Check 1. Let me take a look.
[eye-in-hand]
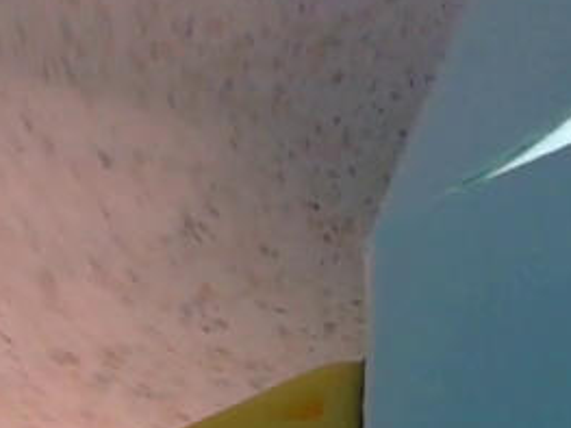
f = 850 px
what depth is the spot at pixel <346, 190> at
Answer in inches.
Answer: 9.9 inches
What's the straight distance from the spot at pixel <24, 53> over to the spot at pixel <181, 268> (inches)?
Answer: 2.8 inches
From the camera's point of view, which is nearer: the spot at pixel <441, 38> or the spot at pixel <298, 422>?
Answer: the spot at pixel <298, 422>
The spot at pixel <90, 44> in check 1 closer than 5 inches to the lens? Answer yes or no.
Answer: no
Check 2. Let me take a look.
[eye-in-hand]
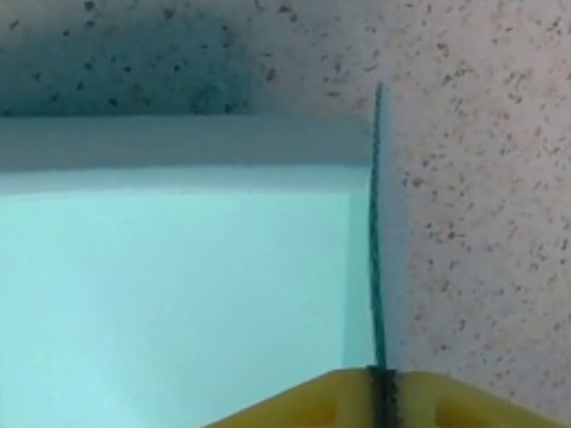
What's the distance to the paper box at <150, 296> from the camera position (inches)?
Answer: 9.2 inches
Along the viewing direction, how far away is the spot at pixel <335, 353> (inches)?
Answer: 9.8 inches
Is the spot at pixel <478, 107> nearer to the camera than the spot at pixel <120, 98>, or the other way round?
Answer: the spot at pixel <120, 98>
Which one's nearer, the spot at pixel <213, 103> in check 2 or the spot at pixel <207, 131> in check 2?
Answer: the spot at pixel <207, 131> in check 2
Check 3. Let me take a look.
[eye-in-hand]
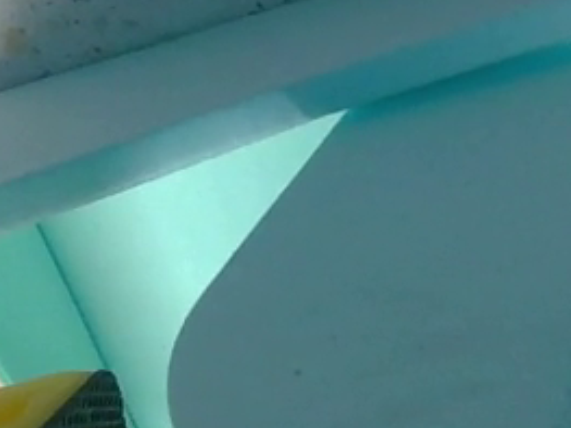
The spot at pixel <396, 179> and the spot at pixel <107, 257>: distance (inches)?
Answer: 2.7 inches
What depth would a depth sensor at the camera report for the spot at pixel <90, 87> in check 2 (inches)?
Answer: 8.5 inches
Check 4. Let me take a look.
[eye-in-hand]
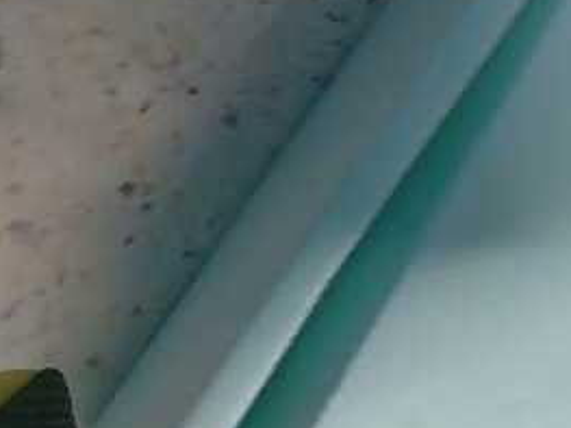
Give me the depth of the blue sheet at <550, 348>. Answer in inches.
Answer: 4.6 inches
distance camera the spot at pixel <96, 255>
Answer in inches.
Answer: 5.6 inches
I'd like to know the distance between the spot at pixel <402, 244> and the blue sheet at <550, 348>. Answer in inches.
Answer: 1.1 inches
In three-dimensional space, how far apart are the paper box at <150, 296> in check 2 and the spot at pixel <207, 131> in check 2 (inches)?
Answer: 2.2 inches
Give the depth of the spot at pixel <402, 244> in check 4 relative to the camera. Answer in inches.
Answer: 4.3 inches
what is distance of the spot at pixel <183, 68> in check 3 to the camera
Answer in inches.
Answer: 5.2 inches
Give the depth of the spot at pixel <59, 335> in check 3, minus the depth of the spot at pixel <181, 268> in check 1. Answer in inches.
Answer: -2.9 inches
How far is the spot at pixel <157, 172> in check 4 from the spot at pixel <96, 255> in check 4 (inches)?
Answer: 0.6 inches
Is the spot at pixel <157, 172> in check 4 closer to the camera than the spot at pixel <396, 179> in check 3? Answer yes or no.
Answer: no
